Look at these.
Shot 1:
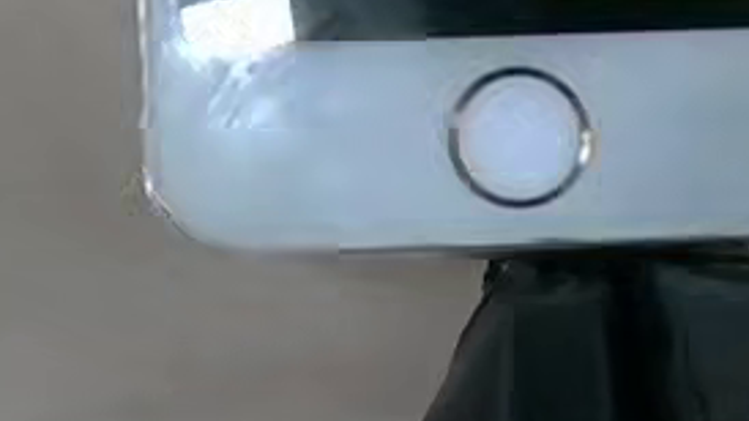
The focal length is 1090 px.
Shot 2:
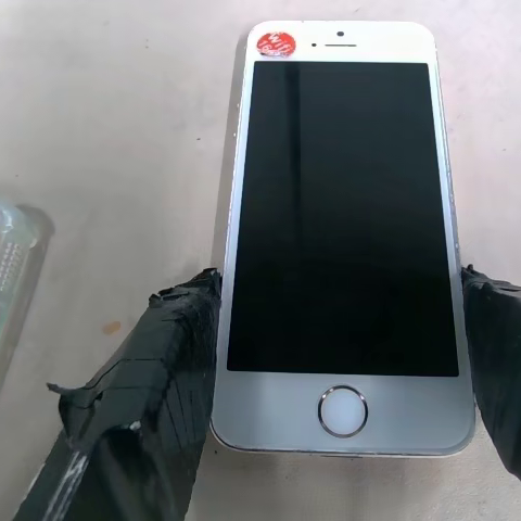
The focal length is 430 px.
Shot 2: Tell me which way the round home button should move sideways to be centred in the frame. left
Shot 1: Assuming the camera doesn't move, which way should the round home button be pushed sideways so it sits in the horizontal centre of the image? left
